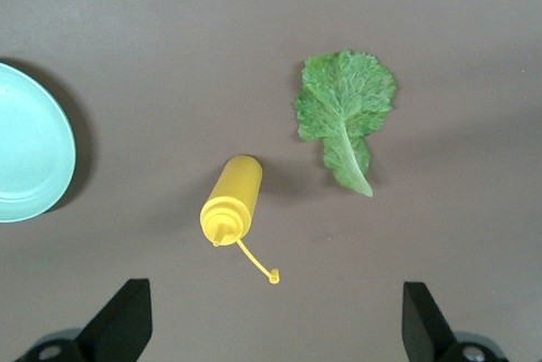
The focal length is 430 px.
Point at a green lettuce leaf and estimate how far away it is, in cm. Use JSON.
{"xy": [342, 105], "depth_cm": 49.1}
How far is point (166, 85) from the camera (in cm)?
50.5
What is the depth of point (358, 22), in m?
0.490
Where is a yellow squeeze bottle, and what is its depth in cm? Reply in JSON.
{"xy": [226, 214], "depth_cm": 38.6}
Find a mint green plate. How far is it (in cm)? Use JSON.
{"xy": [12, 134], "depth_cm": 51.1}
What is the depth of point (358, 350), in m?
0.612
